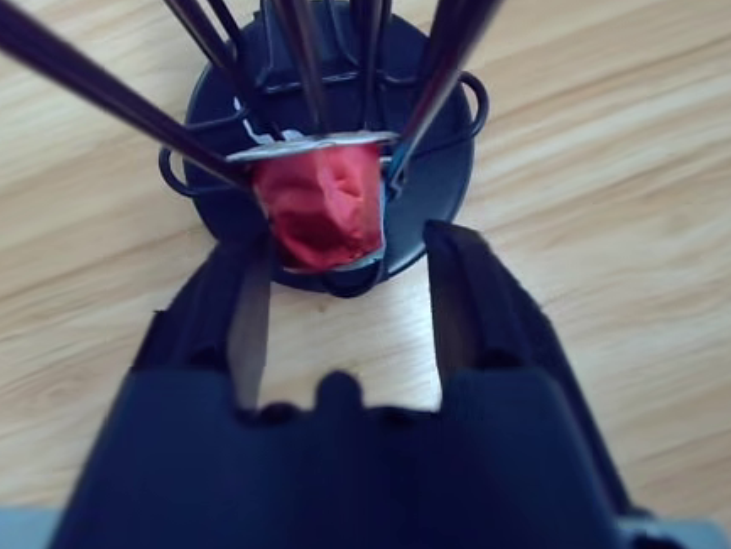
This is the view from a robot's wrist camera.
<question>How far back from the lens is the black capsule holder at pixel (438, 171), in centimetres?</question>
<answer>about 19.1 centimetres</answer>
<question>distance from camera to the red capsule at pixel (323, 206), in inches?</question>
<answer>about 3.8 inches</answer>
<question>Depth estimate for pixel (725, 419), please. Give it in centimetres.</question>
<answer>about 20.3 centimetres</answer>
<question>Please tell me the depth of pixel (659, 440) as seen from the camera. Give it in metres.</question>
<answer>about 0.202 metres</answer>
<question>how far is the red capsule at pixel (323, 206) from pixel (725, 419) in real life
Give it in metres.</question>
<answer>about 0.194 metres</answer>
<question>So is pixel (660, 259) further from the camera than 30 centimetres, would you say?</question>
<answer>no</answer>
